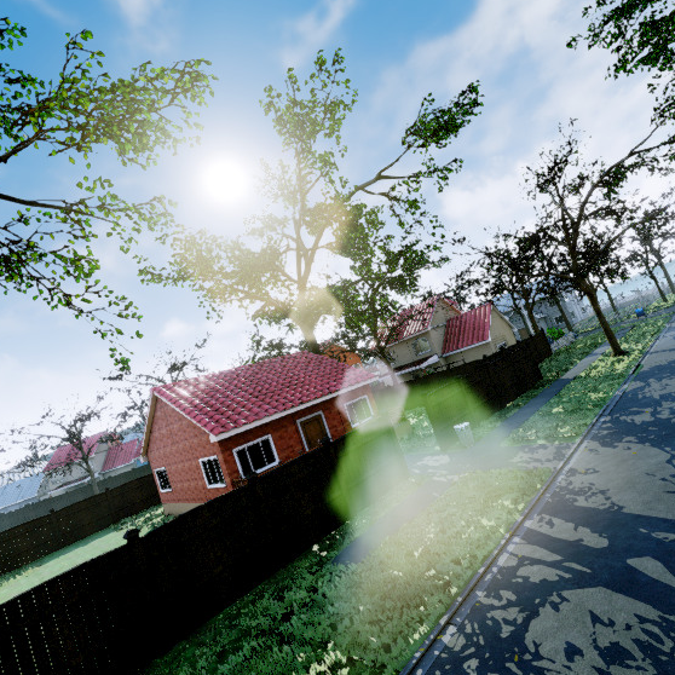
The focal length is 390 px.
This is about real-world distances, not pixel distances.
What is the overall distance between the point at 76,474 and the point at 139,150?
2440 inches

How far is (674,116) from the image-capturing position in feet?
59.7

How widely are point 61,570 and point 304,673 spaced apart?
62.3 ft

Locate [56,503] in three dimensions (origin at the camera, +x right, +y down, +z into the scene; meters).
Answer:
(-38.73, 22.99, 52.88)

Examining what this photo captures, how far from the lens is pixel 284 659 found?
652 cm

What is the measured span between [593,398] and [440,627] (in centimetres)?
1415

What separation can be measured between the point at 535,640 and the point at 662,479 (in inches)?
210

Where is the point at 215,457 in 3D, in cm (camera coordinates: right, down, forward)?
(-530, 528, 1676)

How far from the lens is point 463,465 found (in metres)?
13.4

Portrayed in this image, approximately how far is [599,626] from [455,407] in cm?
1237

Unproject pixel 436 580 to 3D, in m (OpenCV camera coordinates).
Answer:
(1.87, 4.60, 7.17)

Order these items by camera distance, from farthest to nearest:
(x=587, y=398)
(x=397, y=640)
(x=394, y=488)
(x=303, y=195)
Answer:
(x=303, y=195)
(x=587, y=398)
(x=394, y=488)
(x=397, y=640)

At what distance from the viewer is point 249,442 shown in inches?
679

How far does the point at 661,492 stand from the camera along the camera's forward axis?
304 inches

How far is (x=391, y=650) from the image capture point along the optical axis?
6025 mm

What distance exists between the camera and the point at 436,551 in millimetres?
8359

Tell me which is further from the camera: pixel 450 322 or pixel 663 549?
pixel 450 322

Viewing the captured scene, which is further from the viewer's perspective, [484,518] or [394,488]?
[394,488]

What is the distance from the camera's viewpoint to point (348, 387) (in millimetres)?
21322

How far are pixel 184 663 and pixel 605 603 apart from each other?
24.4 feet

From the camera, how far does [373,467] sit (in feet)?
42.9

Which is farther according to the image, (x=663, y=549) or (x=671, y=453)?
(x=671, y=453)

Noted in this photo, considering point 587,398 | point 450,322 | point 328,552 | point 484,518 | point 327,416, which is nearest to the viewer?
point 484,518
